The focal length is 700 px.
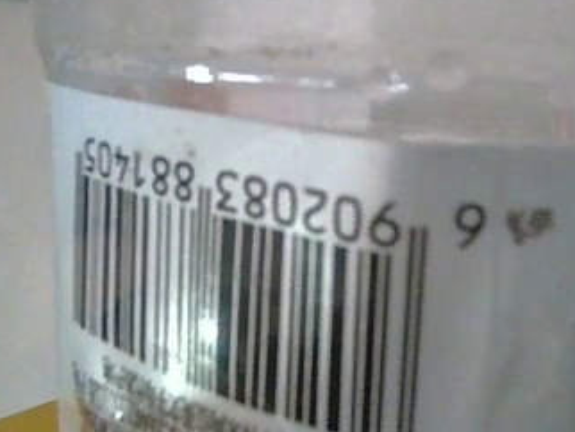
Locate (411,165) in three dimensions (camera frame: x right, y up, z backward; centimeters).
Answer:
(0.7, 0.3, -4.1)

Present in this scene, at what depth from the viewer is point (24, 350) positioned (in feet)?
1.227

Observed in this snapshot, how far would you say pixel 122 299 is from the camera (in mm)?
53

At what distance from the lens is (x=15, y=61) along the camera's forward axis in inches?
14.11

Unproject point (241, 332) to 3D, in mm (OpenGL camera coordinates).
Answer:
(-3, -8, -47)

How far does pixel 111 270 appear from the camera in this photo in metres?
0.053

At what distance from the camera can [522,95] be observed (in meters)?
0.202

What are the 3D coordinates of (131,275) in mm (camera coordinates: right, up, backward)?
(-11, -4, -52)

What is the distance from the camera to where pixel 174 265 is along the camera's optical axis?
50 millimetres

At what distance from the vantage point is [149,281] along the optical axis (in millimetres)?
51

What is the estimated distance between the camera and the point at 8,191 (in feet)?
1.221

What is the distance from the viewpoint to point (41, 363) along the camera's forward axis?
1.196ft
